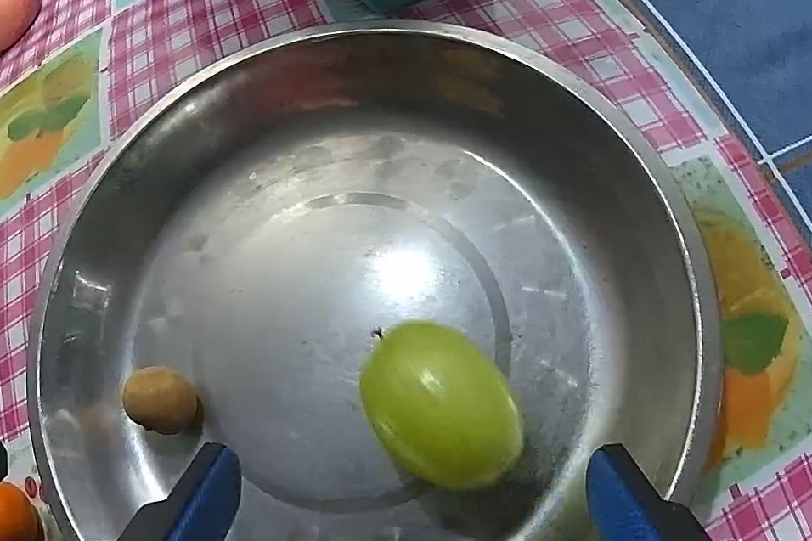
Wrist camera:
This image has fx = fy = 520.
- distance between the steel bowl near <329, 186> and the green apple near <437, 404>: 10.5 cm
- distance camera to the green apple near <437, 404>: 12.8 cm
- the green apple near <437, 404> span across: 5.0 cm
